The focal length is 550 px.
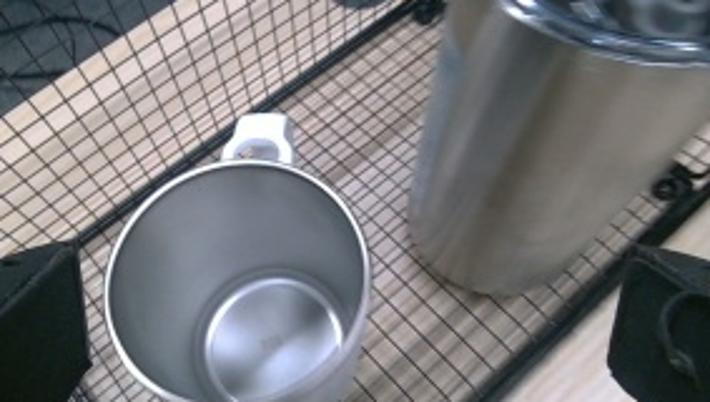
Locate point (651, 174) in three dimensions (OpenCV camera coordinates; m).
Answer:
(0.093, -0.008, 0.183)

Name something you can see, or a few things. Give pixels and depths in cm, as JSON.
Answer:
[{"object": "steel mug", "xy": [239, 297], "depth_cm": 26.4}, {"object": "tall steel tumbler", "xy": [553, 121], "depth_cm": 15.5}]

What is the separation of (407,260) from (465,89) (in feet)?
0.445

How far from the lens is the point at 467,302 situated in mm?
279

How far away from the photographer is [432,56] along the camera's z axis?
361mm

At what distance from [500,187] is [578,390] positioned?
130 millimetres

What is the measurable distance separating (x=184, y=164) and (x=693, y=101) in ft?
0.825

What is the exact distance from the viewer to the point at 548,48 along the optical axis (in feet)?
0.451

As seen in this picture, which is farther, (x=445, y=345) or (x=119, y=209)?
(x=119, y=209)

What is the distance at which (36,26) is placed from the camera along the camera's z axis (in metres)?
1.226

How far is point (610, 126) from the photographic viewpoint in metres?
0.151

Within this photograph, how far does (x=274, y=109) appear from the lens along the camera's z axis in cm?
33.8

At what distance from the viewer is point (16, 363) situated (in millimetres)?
64

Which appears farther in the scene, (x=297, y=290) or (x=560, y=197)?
(x=297, y=290)

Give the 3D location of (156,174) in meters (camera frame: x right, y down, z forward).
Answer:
(-0.119, -0.016, 0.317)

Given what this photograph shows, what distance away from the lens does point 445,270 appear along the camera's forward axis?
264mm

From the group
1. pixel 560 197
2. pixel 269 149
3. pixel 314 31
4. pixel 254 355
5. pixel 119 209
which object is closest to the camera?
pixel 560 197

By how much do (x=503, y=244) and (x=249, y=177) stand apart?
4.06 inches
